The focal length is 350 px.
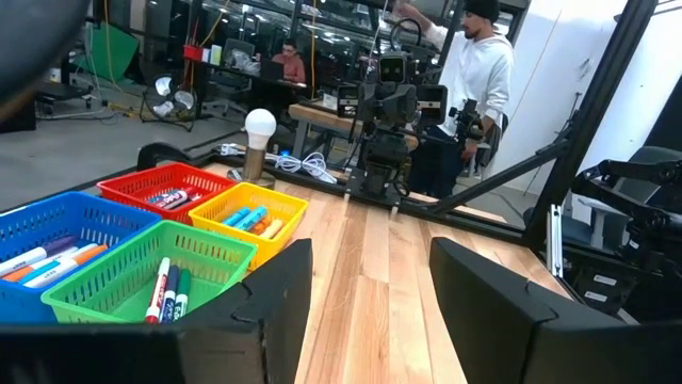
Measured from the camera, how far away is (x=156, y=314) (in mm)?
310

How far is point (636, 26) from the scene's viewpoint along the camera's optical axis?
603 mm

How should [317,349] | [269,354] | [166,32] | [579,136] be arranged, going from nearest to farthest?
[269,354]
[317,349]
[579,136]
[166,32]

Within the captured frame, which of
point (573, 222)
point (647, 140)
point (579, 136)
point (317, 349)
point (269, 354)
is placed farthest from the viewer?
point (647, 140)

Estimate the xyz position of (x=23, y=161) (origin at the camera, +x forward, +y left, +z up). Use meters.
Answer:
(2.484, 2.323, 0.246)

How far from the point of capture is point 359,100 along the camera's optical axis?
1.884 feet

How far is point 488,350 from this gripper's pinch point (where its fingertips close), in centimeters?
4.4

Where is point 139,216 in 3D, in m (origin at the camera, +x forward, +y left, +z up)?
(0.385, 0.229, -0.023)

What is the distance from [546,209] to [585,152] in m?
0.136

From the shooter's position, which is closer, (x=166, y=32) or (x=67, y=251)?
(x=67, y=251)

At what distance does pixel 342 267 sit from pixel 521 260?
396 millimetres

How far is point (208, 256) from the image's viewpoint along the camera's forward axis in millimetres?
387

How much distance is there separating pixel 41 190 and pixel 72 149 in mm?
889

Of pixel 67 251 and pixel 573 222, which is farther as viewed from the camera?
pixel 573 222

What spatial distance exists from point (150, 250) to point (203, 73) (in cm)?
465.3

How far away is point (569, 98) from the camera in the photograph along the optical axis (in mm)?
4335

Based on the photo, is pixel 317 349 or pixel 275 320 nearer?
pixel 275 320

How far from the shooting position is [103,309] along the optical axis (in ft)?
1.016

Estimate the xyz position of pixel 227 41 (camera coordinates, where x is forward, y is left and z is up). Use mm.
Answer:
(4294, 1448, 1930)

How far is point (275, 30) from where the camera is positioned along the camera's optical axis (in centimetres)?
425.4

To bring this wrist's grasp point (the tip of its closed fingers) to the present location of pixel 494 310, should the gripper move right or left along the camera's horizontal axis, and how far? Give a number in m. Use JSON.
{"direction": "right", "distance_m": 0.021}

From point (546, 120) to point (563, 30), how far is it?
1058mm

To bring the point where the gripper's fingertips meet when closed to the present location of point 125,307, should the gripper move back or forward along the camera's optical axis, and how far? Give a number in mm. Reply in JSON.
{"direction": "forward", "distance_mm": 219}

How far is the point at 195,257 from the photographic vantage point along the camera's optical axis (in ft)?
1.272

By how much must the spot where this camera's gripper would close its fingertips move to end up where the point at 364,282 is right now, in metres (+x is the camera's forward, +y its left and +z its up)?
(0.364, -0.020, -0.100)

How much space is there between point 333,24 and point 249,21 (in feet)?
3.369

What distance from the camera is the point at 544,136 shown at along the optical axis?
4513 millimetres
